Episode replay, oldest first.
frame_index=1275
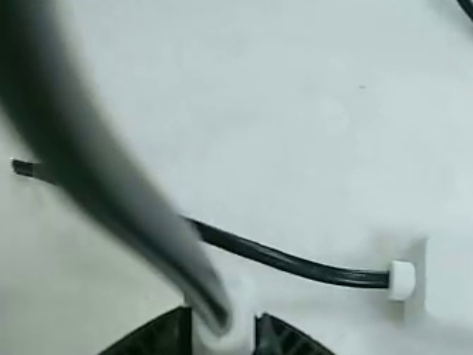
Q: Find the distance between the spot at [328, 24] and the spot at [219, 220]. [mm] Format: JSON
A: {"estimate_mm": 83}
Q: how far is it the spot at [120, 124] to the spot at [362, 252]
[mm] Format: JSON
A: {"estimate_mm": 91}
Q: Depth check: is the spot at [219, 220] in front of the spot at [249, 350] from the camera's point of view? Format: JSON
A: {"estimate": false}
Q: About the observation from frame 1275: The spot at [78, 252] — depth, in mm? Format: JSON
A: {"estimate_mm": 201}
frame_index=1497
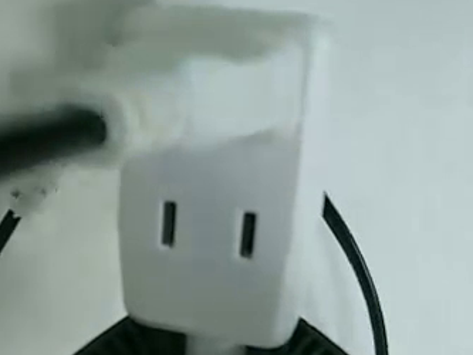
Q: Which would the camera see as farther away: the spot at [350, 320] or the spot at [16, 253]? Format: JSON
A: {"estimate": "spot at [350, 320]"}
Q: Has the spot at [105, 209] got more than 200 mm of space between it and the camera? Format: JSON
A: {"estimate": false}
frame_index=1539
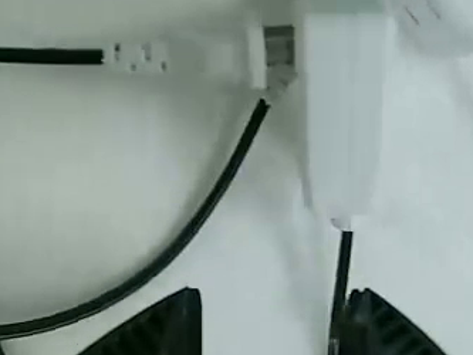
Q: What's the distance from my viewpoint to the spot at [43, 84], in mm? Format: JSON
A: {"estimate_mm": 177}
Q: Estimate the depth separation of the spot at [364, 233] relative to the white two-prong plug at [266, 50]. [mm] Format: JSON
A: {"estimate_mm": 38}
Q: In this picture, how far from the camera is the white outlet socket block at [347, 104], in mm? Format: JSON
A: {"estimate_mm": 146}
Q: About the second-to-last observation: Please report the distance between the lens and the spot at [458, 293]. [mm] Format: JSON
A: {"estimate_mm": 204}
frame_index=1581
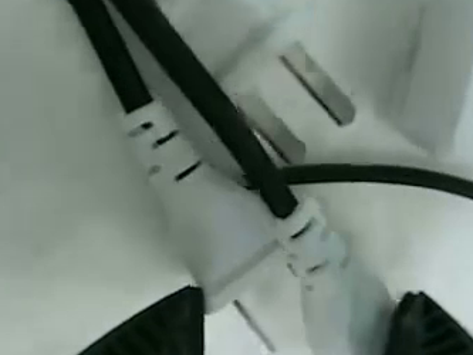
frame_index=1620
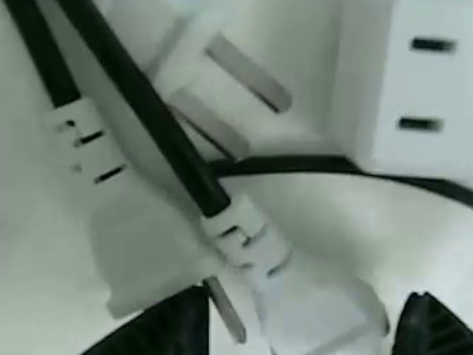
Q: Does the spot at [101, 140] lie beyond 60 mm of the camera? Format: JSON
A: {"estimate": true}
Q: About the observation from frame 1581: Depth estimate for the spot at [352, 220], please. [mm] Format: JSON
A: {"estimate_mm": 128}
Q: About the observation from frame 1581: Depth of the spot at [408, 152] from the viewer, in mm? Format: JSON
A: {"estimate_mm": 127}
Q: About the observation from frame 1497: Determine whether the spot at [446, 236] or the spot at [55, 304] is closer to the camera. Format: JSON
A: {"estimate": "spot at [55, 304]"}
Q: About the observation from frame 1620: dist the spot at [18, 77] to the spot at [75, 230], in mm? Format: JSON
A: {"estimate_mm": 30}
